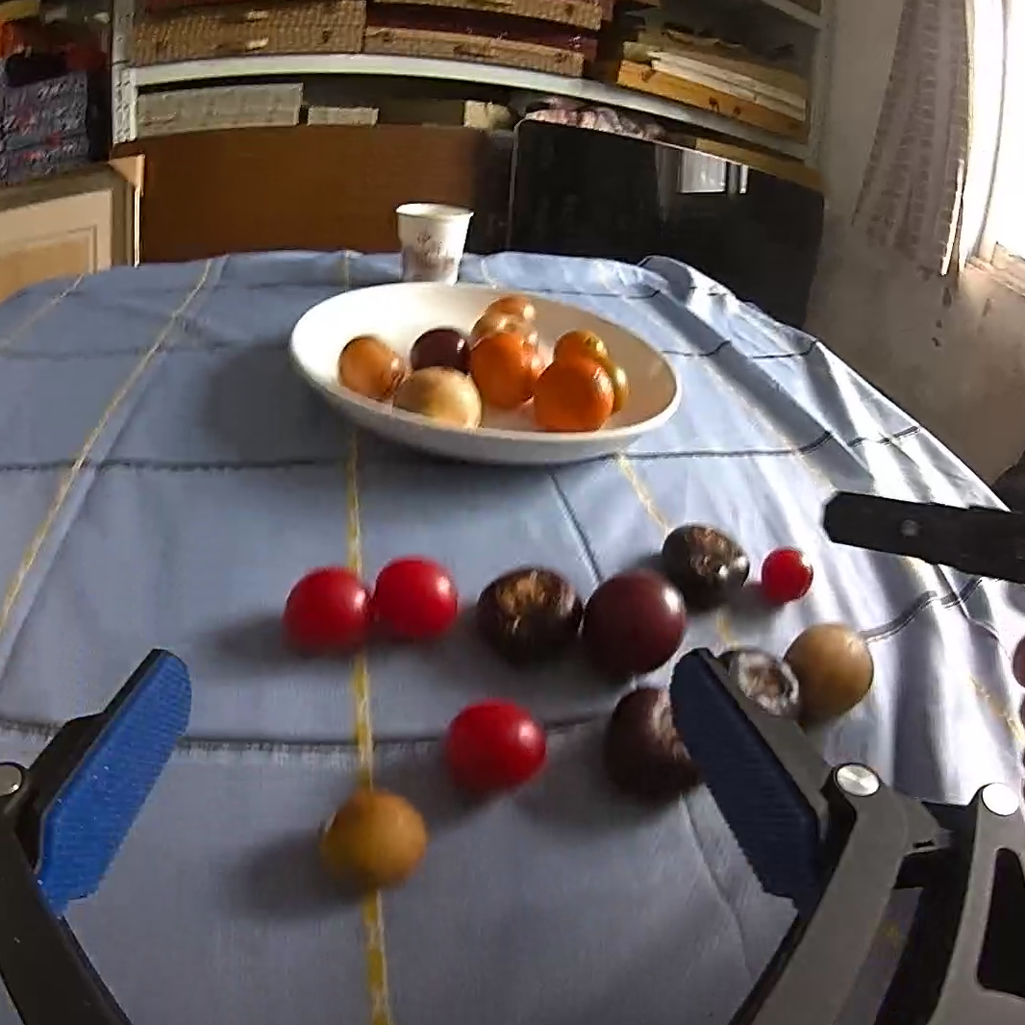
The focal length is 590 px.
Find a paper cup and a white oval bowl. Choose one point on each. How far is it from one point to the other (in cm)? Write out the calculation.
Paper cup: pixel (435, 229), depth ≈ 51.8 cm
White oval bowl: pixel (391, 312), depth ≈ 44.7 cm
Difference in the image plane ≈ 11.2 cm
Depth difference = 51.8 − 44.7 = 7.1 cm
Distance = √(difference in the image plane² + depth difference²) = √(11.2² + 7.1²) = 13.3 cm
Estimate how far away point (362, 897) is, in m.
0.14
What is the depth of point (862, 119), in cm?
107.9
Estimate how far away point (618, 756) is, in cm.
16.9
